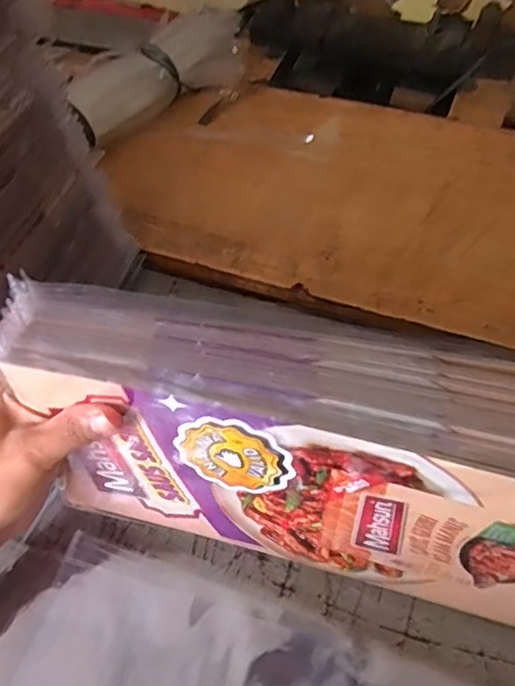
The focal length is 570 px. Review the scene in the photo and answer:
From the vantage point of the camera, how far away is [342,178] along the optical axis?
0.453 metres

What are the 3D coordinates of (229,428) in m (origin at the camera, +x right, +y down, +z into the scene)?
(-0.012, 0.035, 0.232)

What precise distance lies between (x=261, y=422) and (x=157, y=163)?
0.322 meters

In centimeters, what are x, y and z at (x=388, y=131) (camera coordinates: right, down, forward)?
(11.0, -17.9, 48.6)

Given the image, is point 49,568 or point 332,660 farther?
point 49,568

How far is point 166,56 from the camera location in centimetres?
50.0

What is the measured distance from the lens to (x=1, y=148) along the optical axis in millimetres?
270

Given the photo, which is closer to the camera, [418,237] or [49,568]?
[49,568]

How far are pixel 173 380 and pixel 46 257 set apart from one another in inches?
5.60

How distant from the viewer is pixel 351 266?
1.339 ft

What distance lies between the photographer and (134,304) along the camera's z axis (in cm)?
24.2

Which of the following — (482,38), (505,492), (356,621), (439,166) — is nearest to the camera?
(505,492)

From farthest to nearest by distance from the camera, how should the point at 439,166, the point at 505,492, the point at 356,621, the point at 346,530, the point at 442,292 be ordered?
the point at 439,166 → the point at 442,292 → the point at 356,621 → the point at 346,530 → the point at 505,492

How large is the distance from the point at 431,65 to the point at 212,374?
0.432 metres

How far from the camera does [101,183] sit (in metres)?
0.361

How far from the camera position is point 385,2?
0.596 meters

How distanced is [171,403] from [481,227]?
29.1 cm

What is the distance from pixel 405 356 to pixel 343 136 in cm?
31.0

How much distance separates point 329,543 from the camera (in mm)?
278

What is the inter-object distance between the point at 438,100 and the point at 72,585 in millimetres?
491

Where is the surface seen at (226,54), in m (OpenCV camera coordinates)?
(-0.028, -0.266, 0.528)

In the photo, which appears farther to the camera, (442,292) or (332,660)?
(442,292)

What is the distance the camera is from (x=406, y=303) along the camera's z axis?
0.388 m
